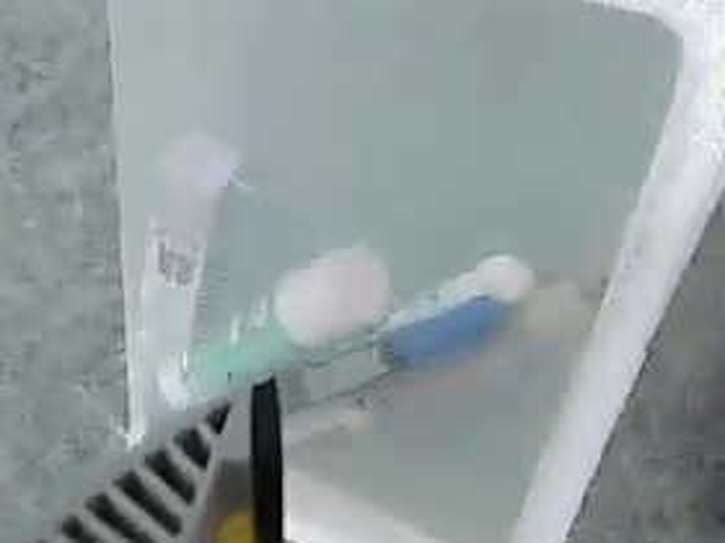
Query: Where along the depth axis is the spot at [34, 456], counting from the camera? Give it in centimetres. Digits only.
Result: 35.8
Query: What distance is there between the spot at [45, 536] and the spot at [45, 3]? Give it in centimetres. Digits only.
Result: 35.5
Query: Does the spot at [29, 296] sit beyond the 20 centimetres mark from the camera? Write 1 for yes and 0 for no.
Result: 1
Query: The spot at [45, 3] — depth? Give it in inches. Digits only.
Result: 16.7
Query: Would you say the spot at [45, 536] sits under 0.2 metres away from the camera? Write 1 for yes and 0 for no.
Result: 1
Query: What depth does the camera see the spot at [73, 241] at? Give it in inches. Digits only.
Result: 15.2
